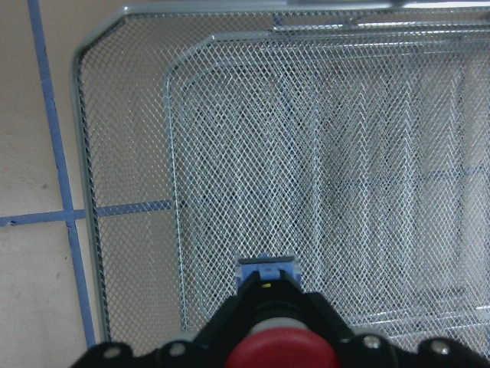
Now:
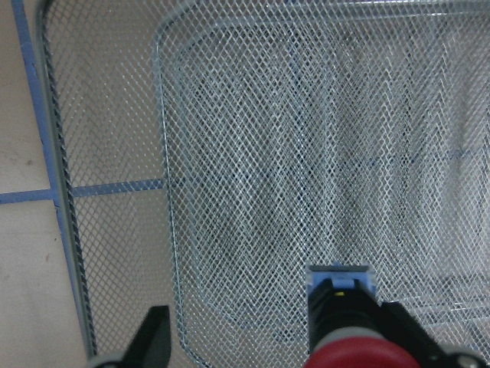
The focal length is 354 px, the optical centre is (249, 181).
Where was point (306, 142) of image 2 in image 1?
[296, 163]
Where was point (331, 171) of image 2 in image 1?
[317, 190]
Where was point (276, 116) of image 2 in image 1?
[270, 142]
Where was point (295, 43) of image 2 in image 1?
[284, 81]
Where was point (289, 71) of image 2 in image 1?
[280, 105]
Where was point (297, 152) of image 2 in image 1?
[288, 172]
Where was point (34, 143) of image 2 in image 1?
[50, 169]
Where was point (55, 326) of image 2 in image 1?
[62, 342]
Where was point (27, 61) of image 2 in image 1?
[47, 96]
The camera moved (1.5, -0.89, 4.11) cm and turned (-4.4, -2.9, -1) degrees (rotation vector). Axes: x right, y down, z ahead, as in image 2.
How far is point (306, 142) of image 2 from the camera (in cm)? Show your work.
Same point in image 1: (296, 163)
Lens distortion: small
Corrected for the turn = (296, 163) rotated by (4.4, 2.9, 1) degrees = (315, 136)
Shift in x = 315 − 306 = 9 px, too small to triangulate
Depth by eye ≈ 31.6 cm
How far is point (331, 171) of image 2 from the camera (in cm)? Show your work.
Same point in image 1: (317, 190)
Lens distortion: small
Corrected for the turn = (317, 190) rotated by (4.4, 2.9, 1) degrees = (336, 164)
Shift in y = 164 − 171 = -7 px, too small to triangulate
Depth by eye ≈ 32.1 cm
